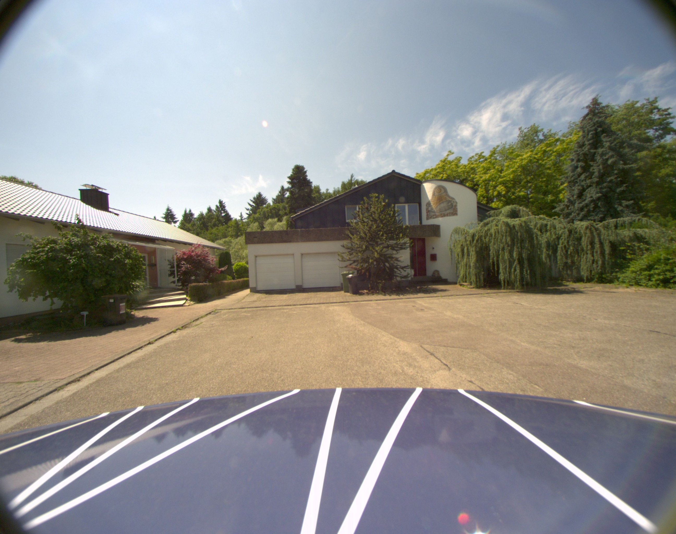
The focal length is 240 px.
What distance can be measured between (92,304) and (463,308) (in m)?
11.4

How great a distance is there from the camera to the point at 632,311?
6.43 metres

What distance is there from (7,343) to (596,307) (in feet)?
53.5

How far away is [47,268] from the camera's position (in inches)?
251

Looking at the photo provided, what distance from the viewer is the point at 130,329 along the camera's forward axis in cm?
721

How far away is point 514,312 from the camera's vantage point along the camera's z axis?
705 centimetres

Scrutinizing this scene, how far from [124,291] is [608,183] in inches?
1420

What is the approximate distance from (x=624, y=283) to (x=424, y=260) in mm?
8565

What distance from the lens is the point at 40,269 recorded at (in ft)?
20.9

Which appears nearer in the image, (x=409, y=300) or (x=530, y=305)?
(x=530, y=305)

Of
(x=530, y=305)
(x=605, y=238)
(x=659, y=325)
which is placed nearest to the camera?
(x=659, y=325)

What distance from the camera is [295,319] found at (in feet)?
25.1

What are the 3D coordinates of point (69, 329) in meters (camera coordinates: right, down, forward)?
(-7.83, 1.72, 6.88)

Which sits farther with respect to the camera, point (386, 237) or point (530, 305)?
point (386, 237)

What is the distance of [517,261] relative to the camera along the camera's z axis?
9637mm

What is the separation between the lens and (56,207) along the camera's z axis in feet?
36.8

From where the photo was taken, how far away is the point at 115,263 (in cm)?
739

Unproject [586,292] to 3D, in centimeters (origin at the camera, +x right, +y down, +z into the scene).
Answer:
(1013, 95, 972)

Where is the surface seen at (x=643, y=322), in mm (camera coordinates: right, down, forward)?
(6949, 1216, 5420)

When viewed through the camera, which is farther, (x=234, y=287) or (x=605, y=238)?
(x=234, y=287)

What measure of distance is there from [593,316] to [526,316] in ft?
4.73

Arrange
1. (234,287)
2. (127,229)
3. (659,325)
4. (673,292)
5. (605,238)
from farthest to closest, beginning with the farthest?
(234,287), (127,229), (605,238), (673,292), (659,325)

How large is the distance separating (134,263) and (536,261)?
1515 centimetres
